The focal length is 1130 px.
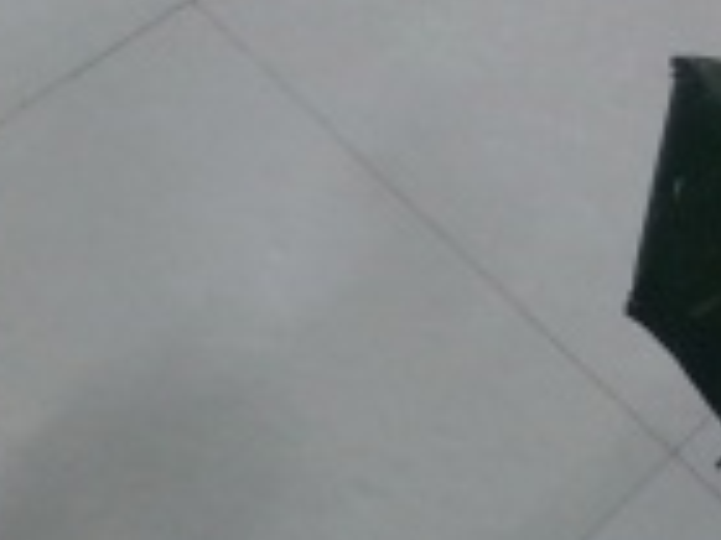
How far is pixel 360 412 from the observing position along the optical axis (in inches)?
5.67

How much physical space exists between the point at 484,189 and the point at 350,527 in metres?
0.052

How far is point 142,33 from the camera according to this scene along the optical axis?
0.167 meters

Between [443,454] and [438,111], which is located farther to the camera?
[438,111]

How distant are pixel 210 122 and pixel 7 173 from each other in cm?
3.0

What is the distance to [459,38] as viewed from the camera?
0.174 meters

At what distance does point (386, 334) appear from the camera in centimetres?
15.0

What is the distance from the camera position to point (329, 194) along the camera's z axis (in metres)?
0.158

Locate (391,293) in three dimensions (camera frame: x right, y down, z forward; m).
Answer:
(0.004, 0.003, 0.153)

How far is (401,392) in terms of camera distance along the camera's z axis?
0.480 ft

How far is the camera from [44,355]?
0.141 meters

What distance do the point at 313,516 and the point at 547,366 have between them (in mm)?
37

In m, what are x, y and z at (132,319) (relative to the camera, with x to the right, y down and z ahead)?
(-0.030, 0.006, 0.145)

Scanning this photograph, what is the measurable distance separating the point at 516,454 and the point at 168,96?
7.0 cm

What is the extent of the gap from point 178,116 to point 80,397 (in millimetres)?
45

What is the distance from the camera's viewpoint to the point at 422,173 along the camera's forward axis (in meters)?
0.162

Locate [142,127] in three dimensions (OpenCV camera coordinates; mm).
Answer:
(-32, -21, 160)

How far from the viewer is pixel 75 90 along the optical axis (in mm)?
161

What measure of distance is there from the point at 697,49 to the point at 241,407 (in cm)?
9.0

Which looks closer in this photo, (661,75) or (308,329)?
(308,329)
